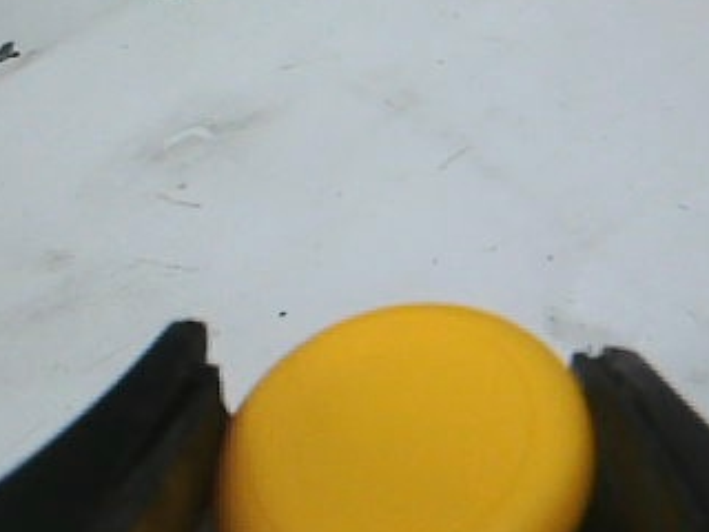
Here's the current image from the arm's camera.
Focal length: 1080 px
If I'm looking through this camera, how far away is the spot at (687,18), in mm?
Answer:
The depth is 254 mm.
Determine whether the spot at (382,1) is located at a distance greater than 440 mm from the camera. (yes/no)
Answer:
no
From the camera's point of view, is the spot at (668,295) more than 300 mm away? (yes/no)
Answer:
no
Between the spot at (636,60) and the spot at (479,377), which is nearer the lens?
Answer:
Pretty sure it's the spot at (479,377).
